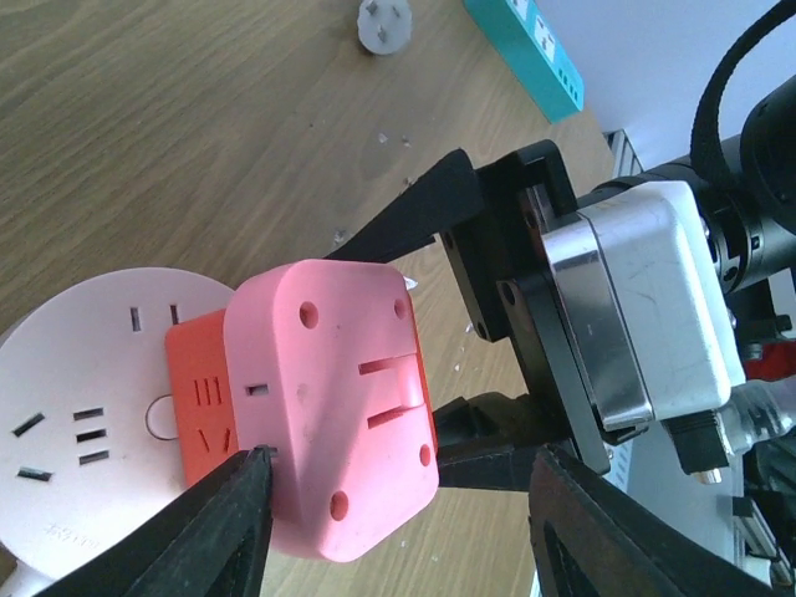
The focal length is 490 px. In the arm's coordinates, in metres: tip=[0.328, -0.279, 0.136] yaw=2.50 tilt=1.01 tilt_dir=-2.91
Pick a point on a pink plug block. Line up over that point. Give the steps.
Pink plug block: at (325, 366)
Going straight down, the gripper lands at: (210, 463)
Offset right in the image ≈ -0.007 m, ignoring height (the point only appears right of the landing spot because of the viewpoint)
Offset up in the image ≈ 0.024 m
Image right, in the arm's axes = (cos(yaw), sin(yaw)) = (cos(2.50), sin(2.50)) = (-0.801, 0.598)
Image up, in the arm's axes = (-sin(yaw), cos(yaw)) = (-0.598, -0.801)
Move = offset right · image right + offset up · image up = -0.007 · (-0.801, 0.598) + 0.024 · (-0.598, -0.801) = (-0.009, -0.023) m
Target = tip + move = (0.328, -0.279) + (-0.009, -0.023) = (0.319, -0.302) m
Length of the move = √((-0.009)² + (-0.023)²) = 0.025 m
Lined up to begin with (within 0.02 m)? 0.025 ≥ 0.02, so no
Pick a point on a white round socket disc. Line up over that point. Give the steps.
White round socket disc: at (386, 19)
Going straight down, the gripper lands at: (210, 463)
Offset right in the image ≈ 0.093 m
Offset up in the image ≈ 0.248 m
Image right, in the arm's axes = (cos(yaw), sin(yaw)) = (cos(2.50), sin(2.50)) = (-0.801, 0.598)
Image up, in the arm's axes = (-sin(yaw), cos(yaw)) = (-0.598, -0.801)
Move = offset right · image right + offset up · image up = 0.093 · (-0.801, 0.598) + 0.248 · (-0.598, -0.801) = (-0.223, -0.143) m
Target = tip + move = (0.328, -0.279) + (-0.223, -0.143) = (0.105, -0.422) m
Length of the move = √((-0.223)² + (-0.143)²) = 0.265 m
Lined up to begin with (within 0.02 m)? 0.265 ≥ 0.02, so no
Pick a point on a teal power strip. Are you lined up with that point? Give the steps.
Teal power strip: at (515, 27)
Going straight down, the gripper lands at: (210, 463)
Offset right in the image ≈ 0.244 m
Offset up in the image ≈ 0.342 m
Image right, in the arm's axes = (cos(yaw), sin(yaw)) = (cos(2.50), sin(2.50)) = (-0.801, 0.598)
Image up, in the arm's axes = (-sin(yaw), cos(yaw)) = (-0.598, -0.801)
Move = offset right · image right + offset up · image up = 0.244 · (-0.801, 0.598) + 0.342 · (-0.598, -0.801) = (-0.400, -0.128) m
Target = tip + move = (0.328, -0.279) + (-0.400, -0.128) = (-0.072, -0.407) m
Length of the move = √((-0.400)² + (-0.128)²) = 0.420 m
Lined up (within 0.02 m)? 0.420 ≥ 0.02, so no
